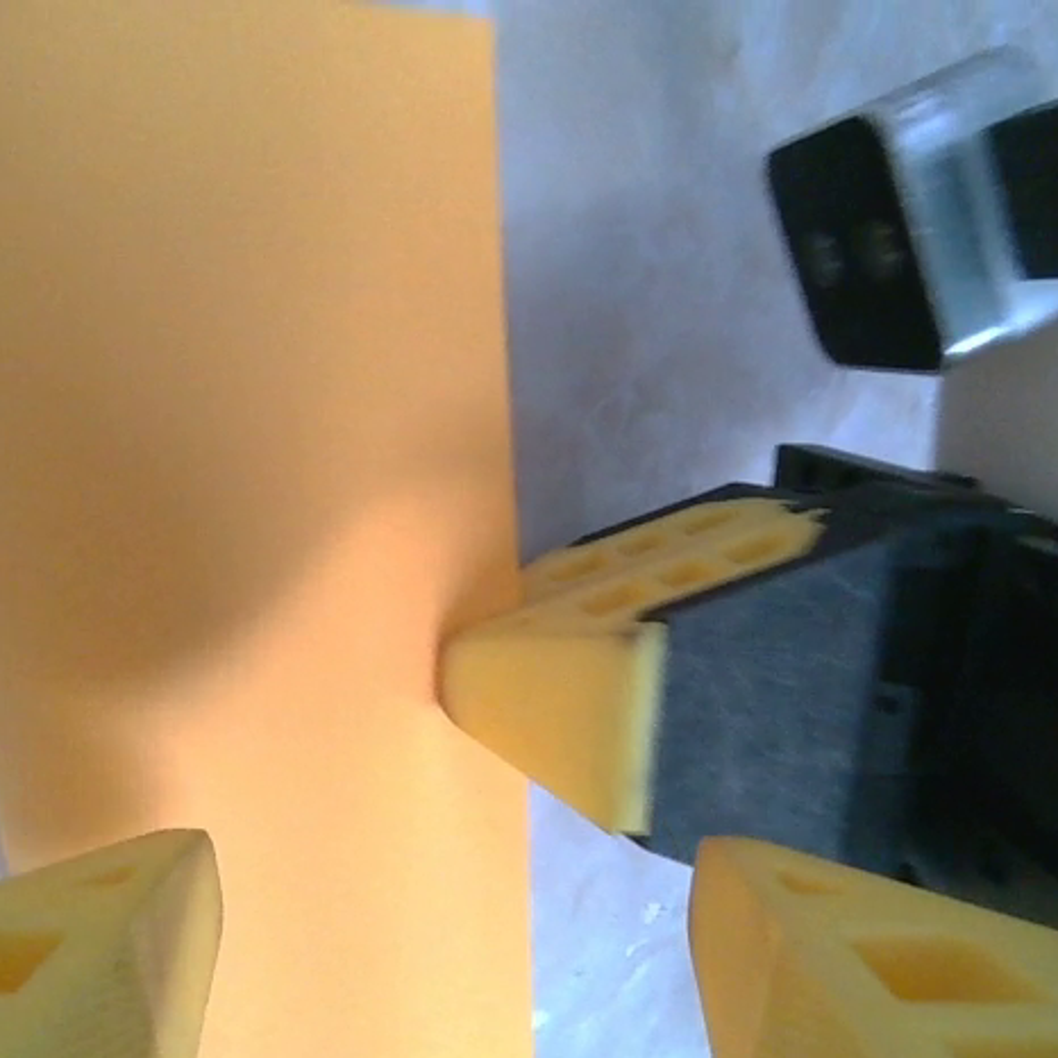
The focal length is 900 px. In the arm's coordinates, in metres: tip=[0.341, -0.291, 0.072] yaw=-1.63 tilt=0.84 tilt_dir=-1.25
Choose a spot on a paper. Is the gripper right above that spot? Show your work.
Paper: pixel (191, 407)
Going straight down, the gripper lands at: (191, 741)
Offset right in the image: about 0.002 m
Offset up in the image: about 0.048 m
Image right, in the arm's axes = (cos(yaw), sin(yaw)) = (cos(-1.63), sin(-1.63)) = (-0.059, -0.998)
Image up, in the arm's axes = (-sin(yaw), cos(yaw)) = (0.998, -0.059)
Move = offset right * image right + offset up * image up = 0.002 * (-0.059, -0.998) + 0.048 * (0.998, -0.059) = (0.048, -0.005) m
Goal = tip + move = (0.341, -0.291) + (0.048, -0.005) = (0.389, -0.296) m
Distance to move = sqrt(0.048^2 + (-0.005)^2) = 0.048 m
Lined up (within 0.02 m)? 0.048 >= 0.02, so no
